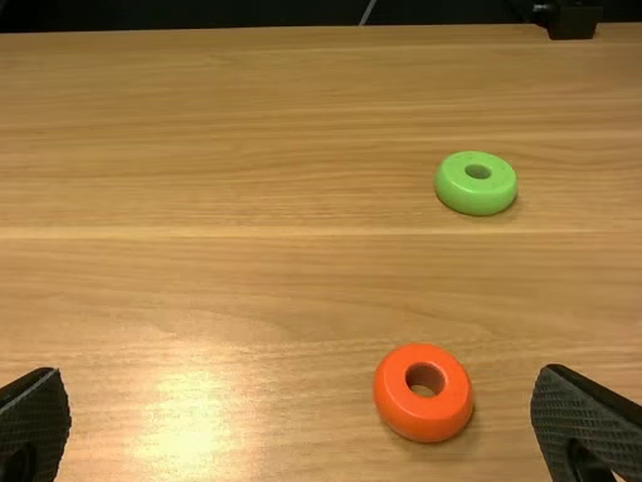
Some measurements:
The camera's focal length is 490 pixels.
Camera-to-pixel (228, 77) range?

Approximately 0.471 metres.

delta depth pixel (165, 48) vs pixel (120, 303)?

Approximately 0.253 metres.

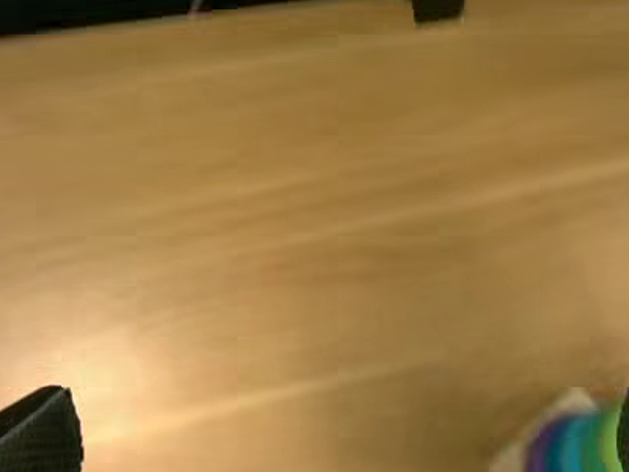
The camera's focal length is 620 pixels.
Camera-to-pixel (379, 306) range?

Approximately 0.432 metres.

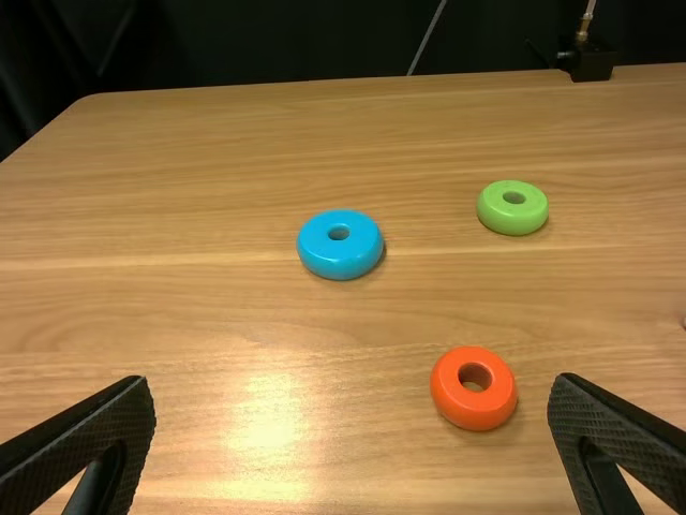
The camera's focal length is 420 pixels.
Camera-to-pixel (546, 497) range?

Approximately 0.185 metres.

